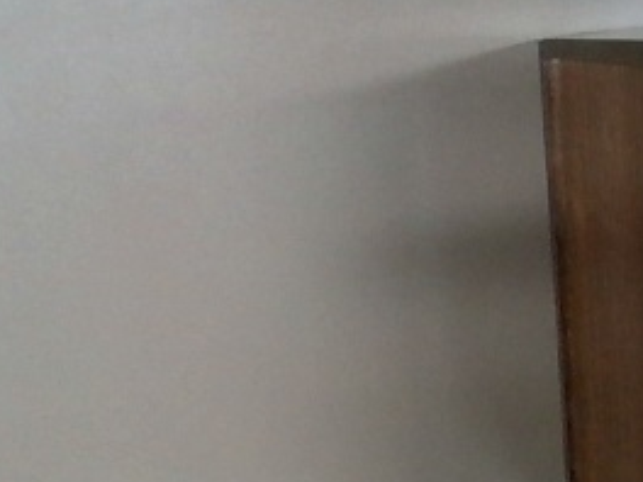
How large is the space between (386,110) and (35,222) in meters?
0.236

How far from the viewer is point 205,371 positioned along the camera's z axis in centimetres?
62.6

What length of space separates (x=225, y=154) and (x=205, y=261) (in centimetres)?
7.1

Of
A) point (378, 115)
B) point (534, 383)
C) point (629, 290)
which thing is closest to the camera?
point (629, 290)

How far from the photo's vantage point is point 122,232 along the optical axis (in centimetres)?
60.5

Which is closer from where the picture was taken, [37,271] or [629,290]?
[629,290]

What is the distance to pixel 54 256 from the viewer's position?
0.608 meters

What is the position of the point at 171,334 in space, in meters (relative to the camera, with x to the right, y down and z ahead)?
(-0.099, 0.061, 0.620)

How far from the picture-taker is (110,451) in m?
0.637

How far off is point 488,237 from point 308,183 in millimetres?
121

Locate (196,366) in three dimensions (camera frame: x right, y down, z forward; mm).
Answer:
(-83, 83, 625)

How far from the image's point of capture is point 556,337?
62.3 centimetres

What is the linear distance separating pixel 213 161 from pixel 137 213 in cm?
5.9

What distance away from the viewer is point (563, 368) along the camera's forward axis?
62.0cm

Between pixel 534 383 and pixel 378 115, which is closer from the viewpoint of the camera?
pixel 378 115

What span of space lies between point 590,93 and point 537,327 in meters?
0.187

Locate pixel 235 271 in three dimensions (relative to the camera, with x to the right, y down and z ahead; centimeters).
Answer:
(-5.6, 1.9, 61.2)

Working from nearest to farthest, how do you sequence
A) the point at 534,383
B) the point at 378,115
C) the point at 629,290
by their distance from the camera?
1. the point at 629,290
2. the point at 378,115
3. the point at 534,383

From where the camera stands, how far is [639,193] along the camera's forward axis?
43.0 cm

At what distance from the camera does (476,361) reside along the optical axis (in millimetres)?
626

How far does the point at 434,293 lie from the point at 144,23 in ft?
0.824

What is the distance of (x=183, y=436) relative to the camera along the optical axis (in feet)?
2.084

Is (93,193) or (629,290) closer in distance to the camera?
(629,290)
